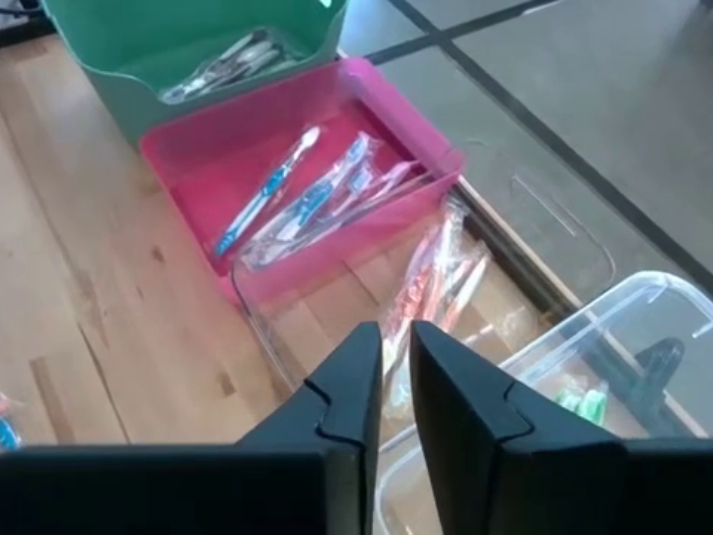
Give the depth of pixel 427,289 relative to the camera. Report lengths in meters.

About 0.415 meters.

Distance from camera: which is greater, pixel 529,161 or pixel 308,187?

Pixel 529,161.

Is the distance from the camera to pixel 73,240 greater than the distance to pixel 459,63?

No.

